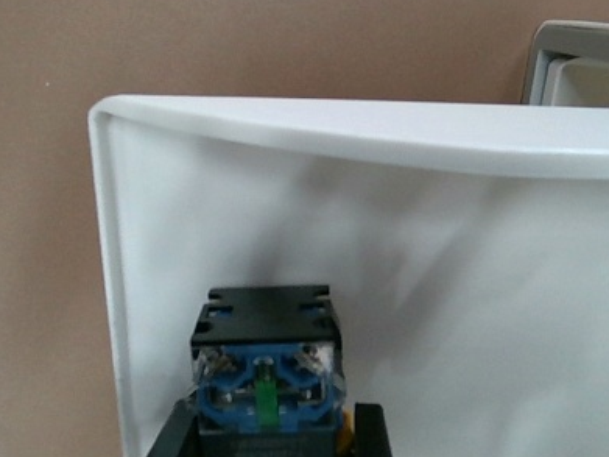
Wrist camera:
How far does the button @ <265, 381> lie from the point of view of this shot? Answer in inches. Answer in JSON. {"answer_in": 5.6}
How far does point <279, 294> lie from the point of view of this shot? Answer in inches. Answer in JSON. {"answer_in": 6.6}
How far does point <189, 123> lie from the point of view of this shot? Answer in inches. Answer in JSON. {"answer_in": 5.2}
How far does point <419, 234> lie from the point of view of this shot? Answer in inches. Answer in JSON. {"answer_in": 6.7}
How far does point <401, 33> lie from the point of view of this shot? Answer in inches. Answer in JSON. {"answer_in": 11.0}
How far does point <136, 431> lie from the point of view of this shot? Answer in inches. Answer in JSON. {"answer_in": 7.8}
